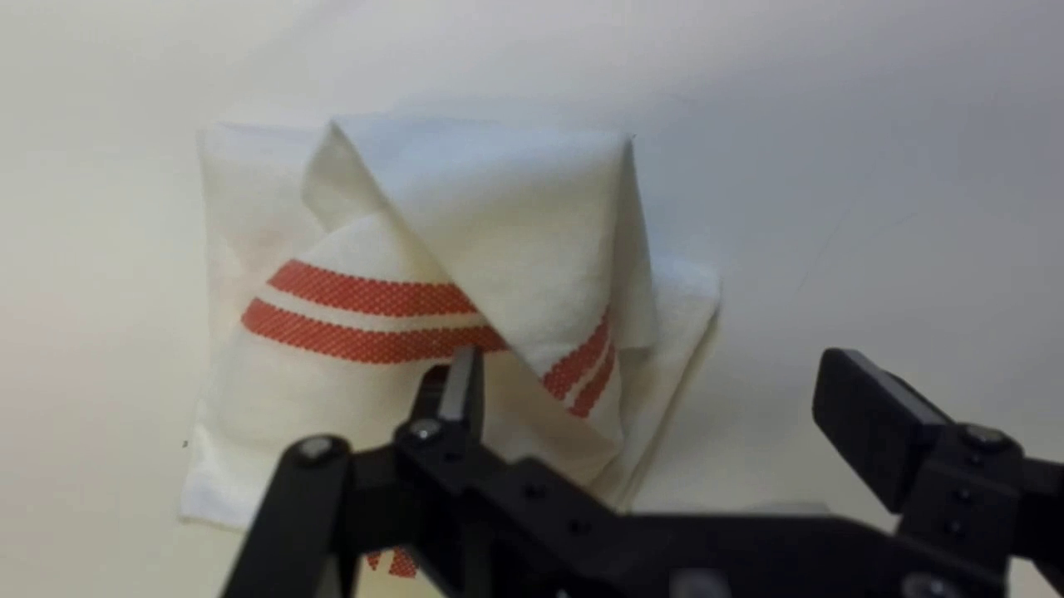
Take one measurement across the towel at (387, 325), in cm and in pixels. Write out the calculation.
Physical size: about 17.2 cm
Edges: (211, 316), (699, 343)
Size in the image = sqrt((699 - 211)^2 + (343 - 316)^2) = 489 px
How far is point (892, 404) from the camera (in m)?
0.129
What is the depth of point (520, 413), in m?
0.179
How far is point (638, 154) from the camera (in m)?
0.204
